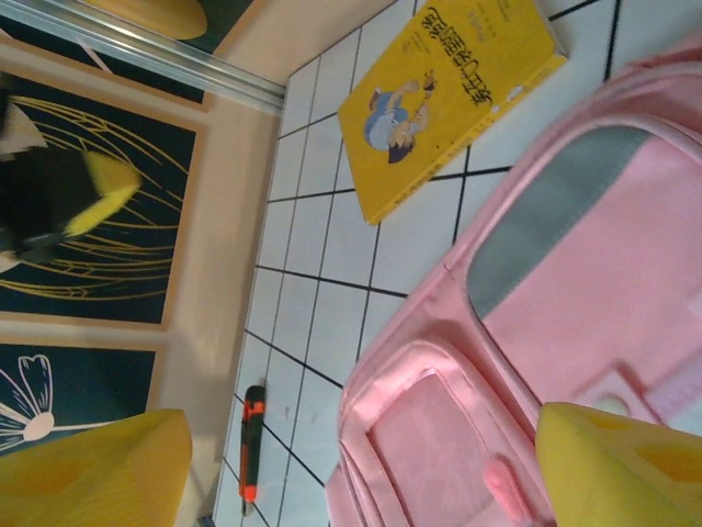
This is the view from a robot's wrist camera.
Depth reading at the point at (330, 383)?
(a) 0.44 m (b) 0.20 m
a
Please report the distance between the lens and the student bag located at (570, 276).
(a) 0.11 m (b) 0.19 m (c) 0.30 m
b
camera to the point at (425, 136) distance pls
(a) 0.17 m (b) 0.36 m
b
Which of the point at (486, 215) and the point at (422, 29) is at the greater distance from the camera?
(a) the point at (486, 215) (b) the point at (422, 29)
b
